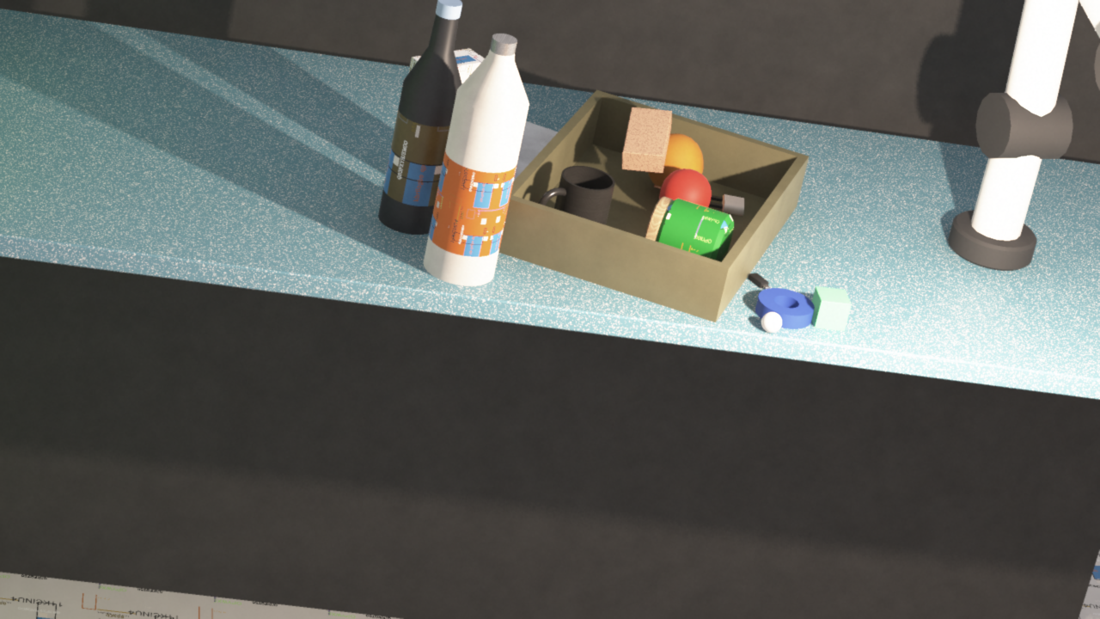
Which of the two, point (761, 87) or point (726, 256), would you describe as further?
point (761, 87)

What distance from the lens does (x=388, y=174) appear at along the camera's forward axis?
4328 mm

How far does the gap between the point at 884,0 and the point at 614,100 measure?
479 millimetres

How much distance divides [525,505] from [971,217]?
0.946 m

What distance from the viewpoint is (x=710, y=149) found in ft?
15.172

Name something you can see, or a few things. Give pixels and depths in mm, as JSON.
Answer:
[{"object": "jar", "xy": [691, 228], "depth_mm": 4332}, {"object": "ball", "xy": [771, 321], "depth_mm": 4272}]

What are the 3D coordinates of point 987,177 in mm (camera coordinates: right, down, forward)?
(573, -173, 4559)

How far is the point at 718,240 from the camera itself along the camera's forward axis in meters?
4.327

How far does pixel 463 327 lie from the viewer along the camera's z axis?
199.78 inches

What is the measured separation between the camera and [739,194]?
15.165 feet

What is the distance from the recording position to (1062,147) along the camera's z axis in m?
4.525

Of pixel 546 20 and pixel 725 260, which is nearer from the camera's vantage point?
pixel 725 260

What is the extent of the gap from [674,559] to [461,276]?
1176mm

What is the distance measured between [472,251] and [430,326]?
33.75 inches

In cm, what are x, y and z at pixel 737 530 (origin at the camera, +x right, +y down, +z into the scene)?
(28.4, 33.4, 527.8)

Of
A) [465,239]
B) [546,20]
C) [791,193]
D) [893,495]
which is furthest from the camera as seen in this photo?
[893,495]

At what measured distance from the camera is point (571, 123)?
454.4 cm

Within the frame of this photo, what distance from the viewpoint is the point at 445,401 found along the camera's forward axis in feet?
16.832
